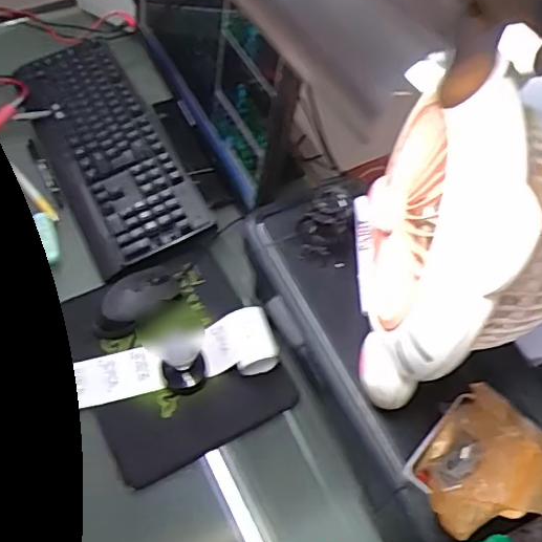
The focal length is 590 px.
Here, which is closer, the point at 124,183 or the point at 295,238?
the point at 295,238

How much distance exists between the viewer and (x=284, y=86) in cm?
71.0

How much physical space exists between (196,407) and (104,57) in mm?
573

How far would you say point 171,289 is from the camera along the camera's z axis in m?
0.721

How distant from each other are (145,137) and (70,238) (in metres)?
0.175

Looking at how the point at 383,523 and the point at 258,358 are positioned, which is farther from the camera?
the point at 258,358

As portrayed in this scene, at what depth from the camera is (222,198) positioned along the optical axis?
832 mm

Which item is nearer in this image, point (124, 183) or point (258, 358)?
point (258, 358)

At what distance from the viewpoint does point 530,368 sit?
1.838 ft

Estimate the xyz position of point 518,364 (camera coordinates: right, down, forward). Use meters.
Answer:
(0.241, 0.091, 0.569)

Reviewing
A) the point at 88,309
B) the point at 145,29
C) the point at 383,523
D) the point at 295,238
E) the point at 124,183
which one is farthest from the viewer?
the point at 145,29

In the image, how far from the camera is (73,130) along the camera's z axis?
2.756ft

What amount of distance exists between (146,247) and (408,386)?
0.392 metres

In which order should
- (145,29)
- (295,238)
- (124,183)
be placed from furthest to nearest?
1. (145,29)
2. (124,183)
3. (295,238)

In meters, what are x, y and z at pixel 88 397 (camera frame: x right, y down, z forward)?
(-0.203, 0.141, 0.653)

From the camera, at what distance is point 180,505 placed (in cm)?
59.5

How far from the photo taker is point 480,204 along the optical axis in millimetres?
372

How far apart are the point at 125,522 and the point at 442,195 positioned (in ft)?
1.461

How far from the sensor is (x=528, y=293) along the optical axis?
40.3cm

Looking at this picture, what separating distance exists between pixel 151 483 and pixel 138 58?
2.249 ft

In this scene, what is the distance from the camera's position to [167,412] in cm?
64.9

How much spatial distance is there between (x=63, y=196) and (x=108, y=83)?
206 millimetres

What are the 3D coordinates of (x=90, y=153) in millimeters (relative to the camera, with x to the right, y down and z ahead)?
(-251, -163, 816)
